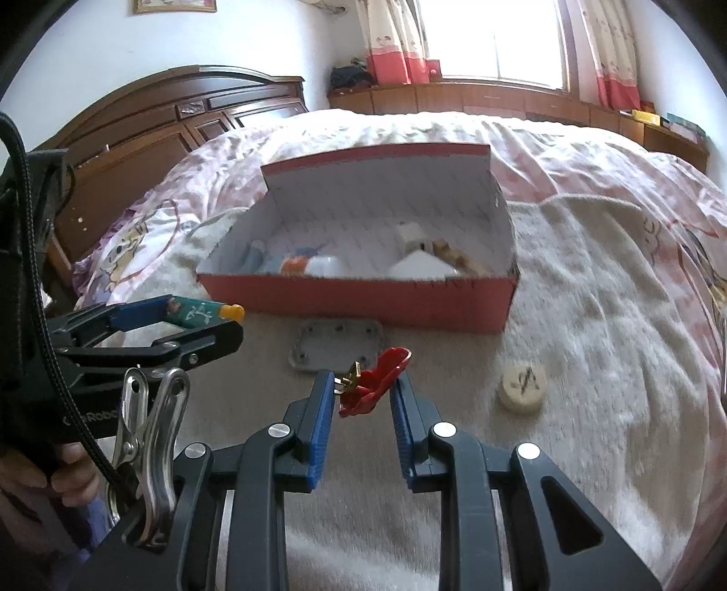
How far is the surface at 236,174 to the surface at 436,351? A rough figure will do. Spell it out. Sixty-eight centimetres
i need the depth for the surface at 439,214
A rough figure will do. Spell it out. Thirty centimetres
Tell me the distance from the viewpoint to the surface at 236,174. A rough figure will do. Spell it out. Sixty-two centimetres
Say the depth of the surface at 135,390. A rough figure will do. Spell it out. Seven centimetres
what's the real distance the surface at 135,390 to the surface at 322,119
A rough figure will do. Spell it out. One hundred twenty-four centimetres
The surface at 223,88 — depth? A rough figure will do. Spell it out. One hundred two centimetres
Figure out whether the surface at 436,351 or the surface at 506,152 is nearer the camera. The surface at 436,351
